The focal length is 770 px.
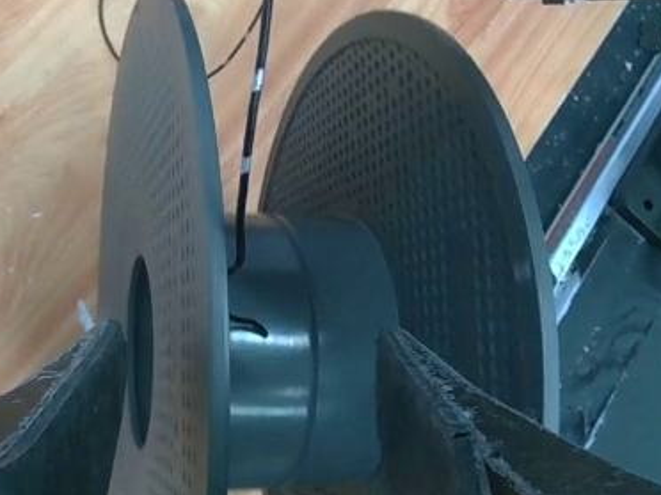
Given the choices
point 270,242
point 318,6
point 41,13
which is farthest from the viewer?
point 318,6

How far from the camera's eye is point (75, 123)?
318mm

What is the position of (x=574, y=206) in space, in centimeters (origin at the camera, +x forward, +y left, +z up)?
(41.4, -12.6, 2.1)

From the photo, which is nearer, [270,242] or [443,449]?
[443,449]

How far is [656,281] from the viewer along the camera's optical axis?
0.412m

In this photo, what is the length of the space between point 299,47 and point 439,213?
0.692 ft

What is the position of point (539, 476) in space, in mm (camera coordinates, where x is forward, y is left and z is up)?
(84, -22, -24)

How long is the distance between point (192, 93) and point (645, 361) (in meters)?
0.325

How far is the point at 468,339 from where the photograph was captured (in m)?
0.167

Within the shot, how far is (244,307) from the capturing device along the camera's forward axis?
17.9 cm

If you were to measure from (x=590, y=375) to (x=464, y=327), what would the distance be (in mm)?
243

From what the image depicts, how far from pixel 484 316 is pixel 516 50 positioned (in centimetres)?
28.6

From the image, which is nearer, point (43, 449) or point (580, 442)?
point (43, 449)

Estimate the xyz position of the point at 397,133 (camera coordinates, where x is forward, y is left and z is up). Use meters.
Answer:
(0.195, -0.016, 0.028)

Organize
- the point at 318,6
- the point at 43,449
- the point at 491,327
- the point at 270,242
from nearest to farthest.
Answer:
the point at 43,449 → the point at 491,327 → the point at 270,242 → the point at 318,6

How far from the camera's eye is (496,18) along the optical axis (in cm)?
41.4

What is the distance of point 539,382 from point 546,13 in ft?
1.076

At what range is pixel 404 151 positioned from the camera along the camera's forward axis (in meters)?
0.193

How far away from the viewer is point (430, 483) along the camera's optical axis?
107mm

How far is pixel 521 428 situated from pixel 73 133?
0.264 meters

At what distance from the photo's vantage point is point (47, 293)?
300 mm

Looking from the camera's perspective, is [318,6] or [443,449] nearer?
[443,449]

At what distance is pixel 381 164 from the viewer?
0.662 feet
